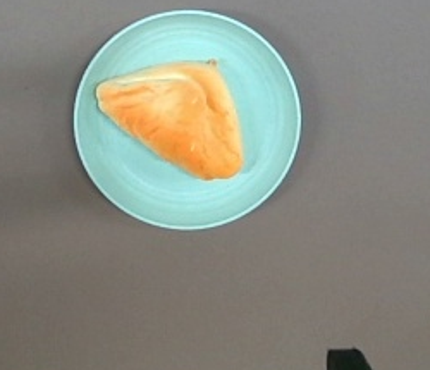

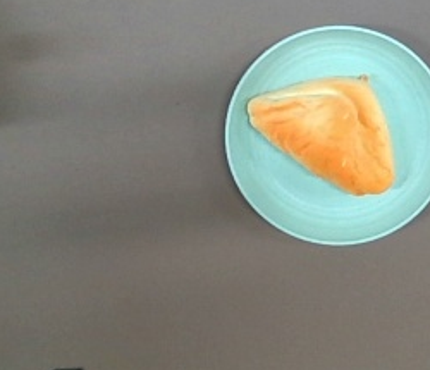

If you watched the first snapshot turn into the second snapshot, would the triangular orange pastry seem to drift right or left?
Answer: Right
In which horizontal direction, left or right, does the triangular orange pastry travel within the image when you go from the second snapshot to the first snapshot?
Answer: Left
